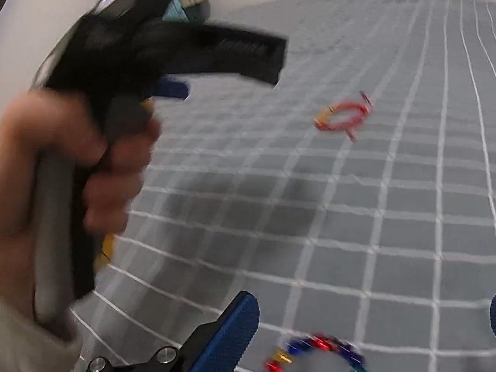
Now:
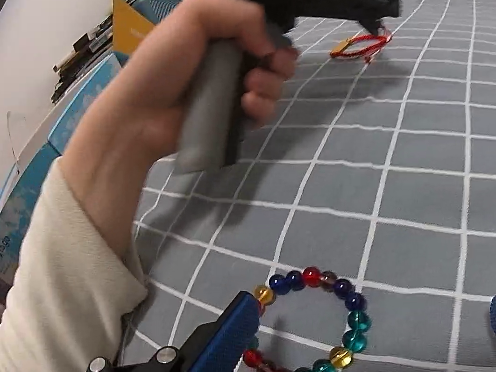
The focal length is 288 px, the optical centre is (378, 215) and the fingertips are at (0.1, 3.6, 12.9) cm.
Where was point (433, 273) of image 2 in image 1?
[415, 335]
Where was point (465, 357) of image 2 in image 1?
out of view
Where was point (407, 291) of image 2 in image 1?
[395, 350]
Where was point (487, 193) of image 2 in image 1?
[455, 271]
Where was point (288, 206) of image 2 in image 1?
[291, 281]
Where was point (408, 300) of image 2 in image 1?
[397, 357]
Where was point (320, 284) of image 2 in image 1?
[325, 346]
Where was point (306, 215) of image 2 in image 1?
[307, 290]
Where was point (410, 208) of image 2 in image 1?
[393, 284]
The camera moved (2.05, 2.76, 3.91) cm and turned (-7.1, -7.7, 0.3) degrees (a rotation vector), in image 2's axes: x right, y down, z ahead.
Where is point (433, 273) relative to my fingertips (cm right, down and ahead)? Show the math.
In image 1: (415, 335)
Lens distortion: too large to triangulate
Depth ~ 14.0 cm
Right of the camera = (x - centre x) * depth / focal length = (433 - 378) * 14.0 / 288 = 2.7 cm
Down from the camera = (y - centre y) * depth / focal length = (273 - 215) * 14.0 / 288 = 2.8 cm
From the fingertips = (right, down, depth) - fingertips = (2.7, 2.8, 14.0) - (0.1, 3.6, 12.9) = (2.6, -0.8, 1.1) cm
Would the fingertips close on that exact spot? maybe
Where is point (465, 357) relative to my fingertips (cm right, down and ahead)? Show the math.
In image 1: out of view, so can't triangulate
Depth ~ 11.1 cm
Right of the camera ~ 3.8 cm
Down from the camera ~ 6.2 cm
From the fingertips = (right, down, depth) - fingertips = (3.8, 6.2, 11.1) - (0.1, 3.6, 12.9) = (3.7, 2.6, -1.8) cm
Would the fingertips close on that exact spot? no
